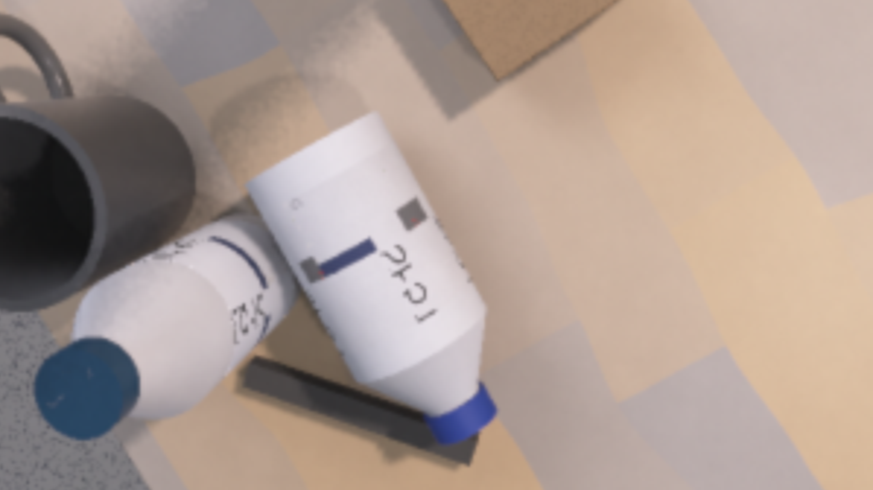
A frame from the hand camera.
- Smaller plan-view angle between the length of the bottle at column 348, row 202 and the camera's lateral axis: 61 deg
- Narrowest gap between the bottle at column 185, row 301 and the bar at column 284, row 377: 1.3 cm
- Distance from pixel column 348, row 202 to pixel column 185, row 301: 7.7 cm
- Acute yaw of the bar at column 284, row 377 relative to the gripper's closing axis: 16 deg
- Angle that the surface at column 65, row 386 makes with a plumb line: 90 deg
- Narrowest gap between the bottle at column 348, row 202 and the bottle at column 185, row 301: 0.8 cm
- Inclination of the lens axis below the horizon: 76 deg
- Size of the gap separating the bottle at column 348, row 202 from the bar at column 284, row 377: 1.3 cm
